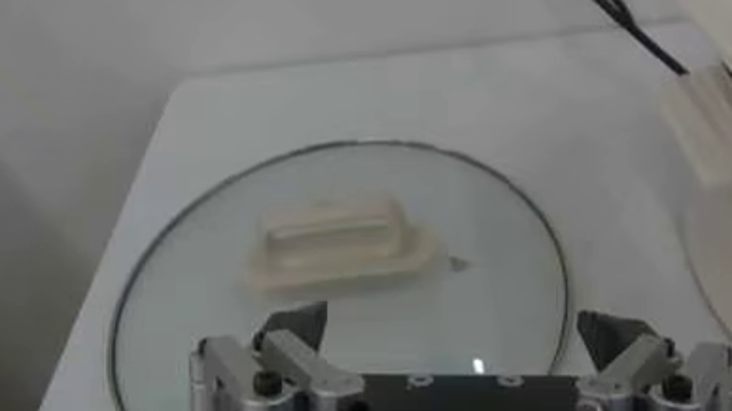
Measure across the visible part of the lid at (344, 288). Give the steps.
Actual span: about 28.6 cm
Endpoints: (111, 372), (544, 218)
Apparent span = sqrt((544 - 111)^2 + (372 - 218)^2) = 460 px
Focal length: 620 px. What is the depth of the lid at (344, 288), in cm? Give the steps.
Depth = focal length * actual span / apparent span = 620 * 28.6 / 460 = 38.5 cm
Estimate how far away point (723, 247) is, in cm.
34.1
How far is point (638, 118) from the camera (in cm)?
51.4
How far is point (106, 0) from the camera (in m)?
0.549
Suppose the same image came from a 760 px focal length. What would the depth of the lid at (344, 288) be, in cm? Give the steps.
Depth = focal length * actual span / apparent span = 760 * 28.6 / 460 = 47.3 cm
